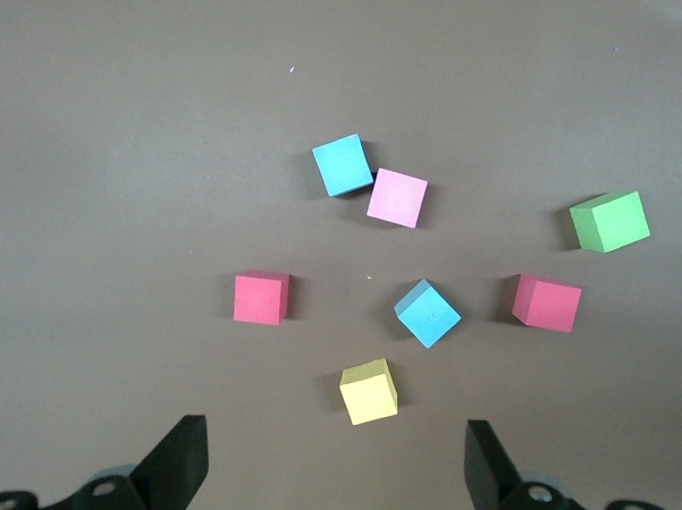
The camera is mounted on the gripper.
the light blue block at pixel x=422, y=311 approach-axis distance ahead of gripper:
399mm
the dark pink block at pixel x=261, y=291 distance from fingertips:
418mm
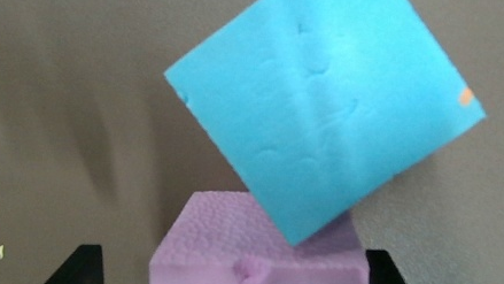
the light blue block distance from fingertips:
87mm
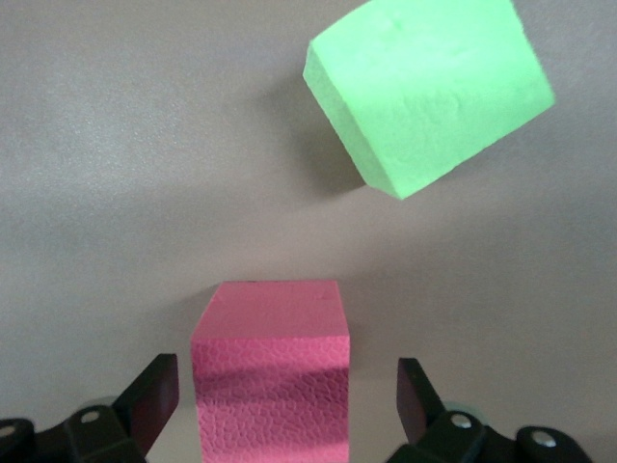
the green block at pixel x=418, y=82 distance from fingertips:
128mm
